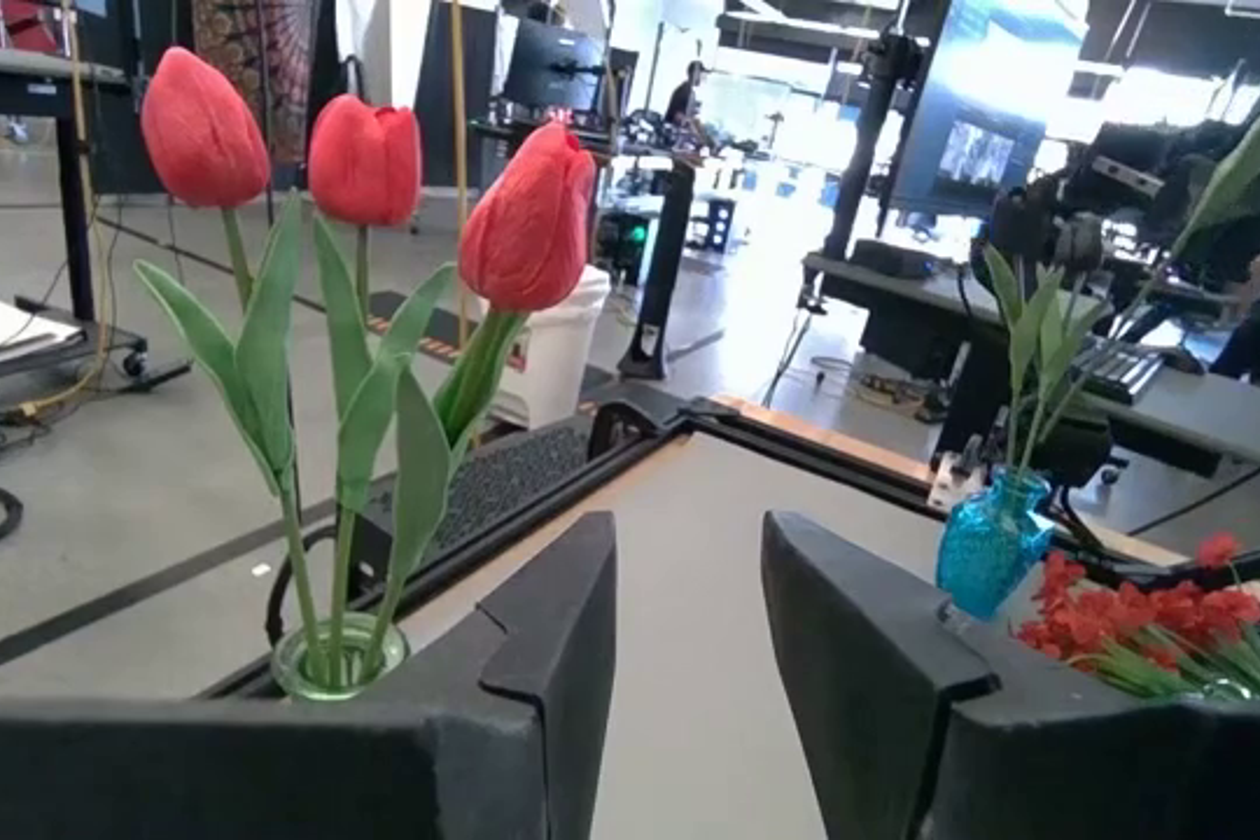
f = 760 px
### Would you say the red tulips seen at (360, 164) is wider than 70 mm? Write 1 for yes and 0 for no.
0

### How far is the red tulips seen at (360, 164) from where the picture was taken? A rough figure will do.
11 in

